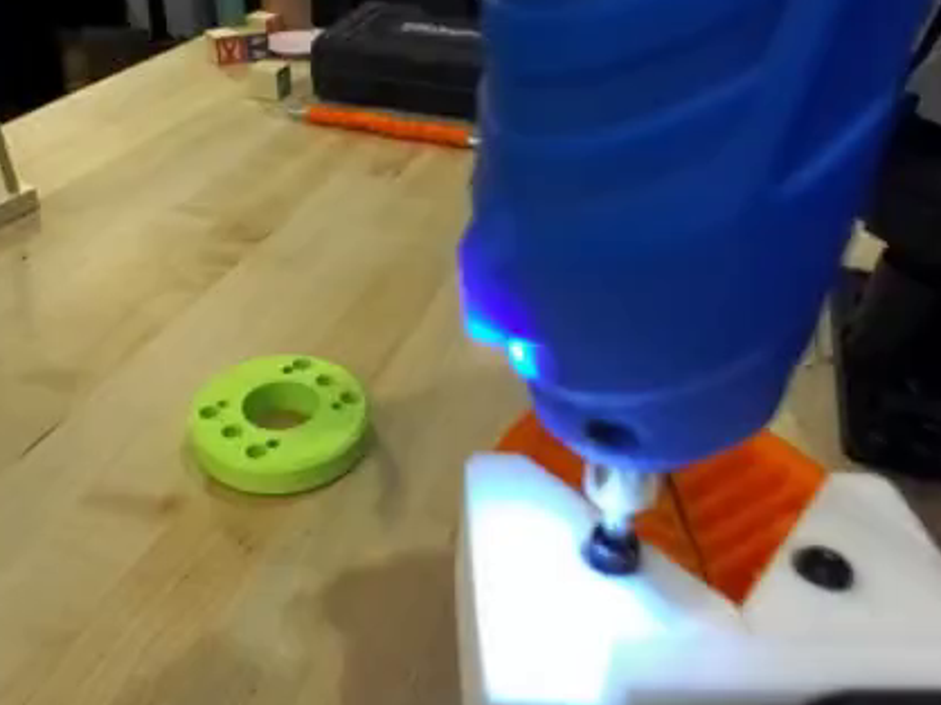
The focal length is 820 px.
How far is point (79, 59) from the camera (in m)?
1.868
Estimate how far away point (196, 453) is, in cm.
40.2
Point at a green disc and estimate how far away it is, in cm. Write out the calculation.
Position in the image: (280, 413)
Edges: (187, 425), (368, 425)
Apparent span = 368 - 187 = 181 px
True span ≈ 8.5 cm
Distance from the camera = focal length · true span / apparent span = 820 · 8.5 / 181 = 38.5 cm
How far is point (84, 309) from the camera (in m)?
0.500
